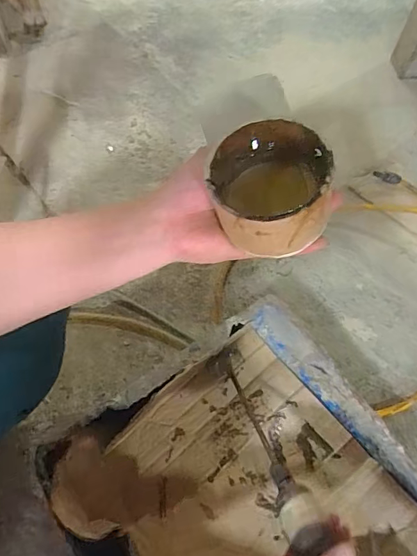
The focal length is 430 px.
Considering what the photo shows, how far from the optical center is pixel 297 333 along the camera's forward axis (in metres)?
0.582

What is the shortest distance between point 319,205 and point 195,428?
453mm

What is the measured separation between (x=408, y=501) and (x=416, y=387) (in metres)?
0.183

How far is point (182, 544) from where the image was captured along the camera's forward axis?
56.8 cm

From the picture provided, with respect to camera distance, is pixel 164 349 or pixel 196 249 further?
pixel 164 349

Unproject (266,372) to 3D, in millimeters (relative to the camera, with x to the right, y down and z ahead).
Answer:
(86, 139, 645)

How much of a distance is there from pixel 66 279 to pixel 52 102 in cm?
72.1

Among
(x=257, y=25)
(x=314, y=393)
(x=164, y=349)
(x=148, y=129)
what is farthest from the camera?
(x=257, y=25)

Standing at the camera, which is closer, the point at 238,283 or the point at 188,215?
the point at 188,215

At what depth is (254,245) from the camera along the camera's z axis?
0.307 metres

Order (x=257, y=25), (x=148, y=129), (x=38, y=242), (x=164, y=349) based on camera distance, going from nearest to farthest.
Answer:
(x=38, y=242), (x=164, y=349), (x=148, y=129), (x=257, y=25)

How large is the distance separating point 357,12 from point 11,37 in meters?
0.835

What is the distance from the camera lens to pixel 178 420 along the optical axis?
63.5 centimetres

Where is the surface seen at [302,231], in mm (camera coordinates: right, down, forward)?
(63, -31, 290)

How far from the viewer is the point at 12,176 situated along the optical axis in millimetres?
830

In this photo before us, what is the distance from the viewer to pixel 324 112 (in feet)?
3.011

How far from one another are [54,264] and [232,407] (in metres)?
0.414

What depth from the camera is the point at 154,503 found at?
59.1 centimetres

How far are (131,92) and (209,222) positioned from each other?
2.301 ft

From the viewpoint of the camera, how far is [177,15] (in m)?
1.034

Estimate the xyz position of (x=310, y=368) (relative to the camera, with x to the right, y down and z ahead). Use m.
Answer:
(0.146, 0.130, 0.624)

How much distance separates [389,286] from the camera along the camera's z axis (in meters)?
0.745

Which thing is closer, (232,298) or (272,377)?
(272,377)
